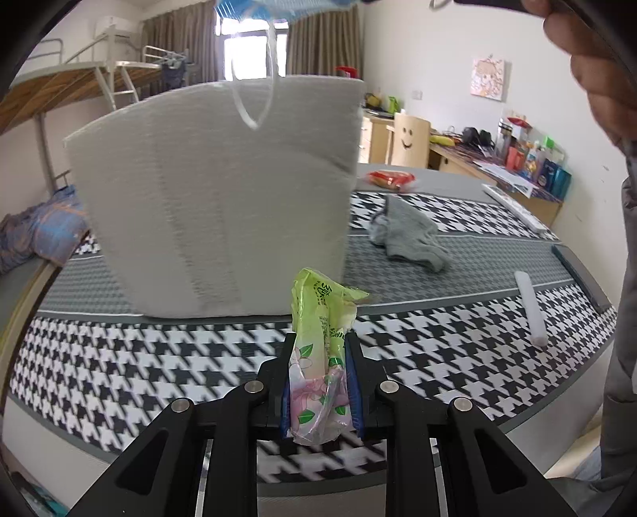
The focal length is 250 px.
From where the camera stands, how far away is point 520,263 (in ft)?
0.837

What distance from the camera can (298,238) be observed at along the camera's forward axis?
0.447 ft

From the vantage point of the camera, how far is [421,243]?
0.250 m

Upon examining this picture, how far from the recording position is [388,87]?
6.946ft

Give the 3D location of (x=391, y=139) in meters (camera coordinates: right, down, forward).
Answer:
(0.410, -0.795, 1.216)

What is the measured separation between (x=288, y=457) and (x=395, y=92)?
2967 mm

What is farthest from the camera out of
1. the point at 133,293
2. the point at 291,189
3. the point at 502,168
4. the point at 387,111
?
the point at 387,111

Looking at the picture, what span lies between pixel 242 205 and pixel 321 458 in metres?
0.143

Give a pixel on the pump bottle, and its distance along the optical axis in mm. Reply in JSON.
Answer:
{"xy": [347, 72], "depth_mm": 254}

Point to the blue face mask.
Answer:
(278,5)

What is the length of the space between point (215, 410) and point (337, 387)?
0.047 metres

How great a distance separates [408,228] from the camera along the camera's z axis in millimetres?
256

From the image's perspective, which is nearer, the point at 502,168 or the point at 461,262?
the point at 461,262

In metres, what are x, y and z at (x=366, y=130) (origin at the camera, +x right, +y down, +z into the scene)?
(0.351, -1.122, 1.613)

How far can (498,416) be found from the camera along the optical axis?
0.390ft

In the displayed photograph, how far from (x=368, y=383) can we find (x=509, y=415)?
0.141m

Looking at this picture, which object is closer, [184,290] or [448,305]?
[184,290]

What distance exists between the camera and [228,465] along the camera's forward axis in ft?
0.143

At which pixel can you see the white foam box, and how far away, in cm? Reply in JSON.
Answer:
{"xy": [215, 195], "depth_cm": 10.9}

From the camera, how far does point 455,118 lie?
4.281 ft

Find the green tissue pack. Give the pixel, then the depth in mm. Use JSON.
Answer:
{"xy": [318, 358], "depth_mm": 90}
